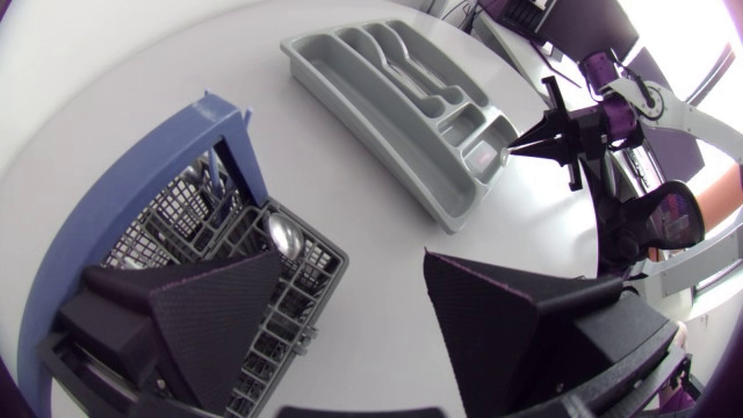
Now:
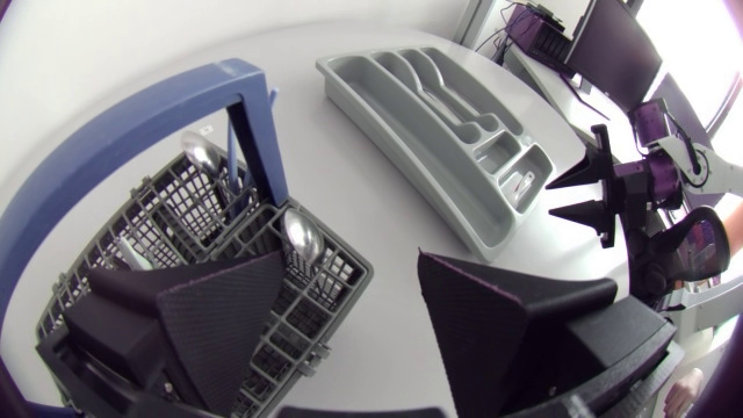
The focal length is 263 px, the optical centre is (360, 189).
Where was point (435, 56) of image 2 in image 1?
[400, 29]
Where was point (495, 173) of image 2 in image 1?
[459, 145]
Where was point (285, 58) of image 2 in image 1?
[248, 39]
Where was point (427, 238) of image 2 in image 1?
[395, 211]
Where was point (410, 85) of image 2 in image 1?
[374, 61]
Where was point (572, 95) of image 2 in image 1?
[542, 63]
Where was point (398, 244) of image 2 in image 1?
[368, 218]
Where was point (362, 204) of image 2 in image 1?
[332, 183]
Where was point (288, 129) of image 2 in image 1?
[256, 113]
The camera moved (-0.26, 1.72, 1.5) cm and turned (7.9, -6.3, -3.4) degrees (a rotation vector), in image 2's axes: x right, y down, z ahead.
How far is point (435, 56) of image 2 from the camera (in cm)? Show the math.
In image 1: (400, 29)
Lens distortion: too large to triangulate
Depth ~ 47.9 cm
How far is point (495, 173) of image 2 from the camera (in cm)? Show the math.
In image 1: (459, 145)
Lens distortion: too large to triangulate
Depth ~ 31.5 cm
